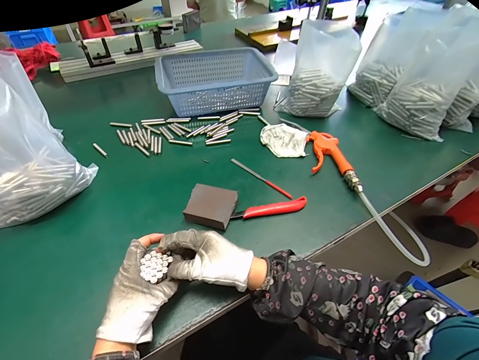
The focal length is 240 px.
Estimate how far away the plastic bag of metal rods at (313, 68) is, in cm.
58.6
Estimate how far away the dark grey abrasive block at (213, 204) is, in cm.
42.1
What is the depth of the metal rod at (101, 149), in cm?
54.2
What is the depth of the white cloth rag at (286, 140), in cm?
56.3
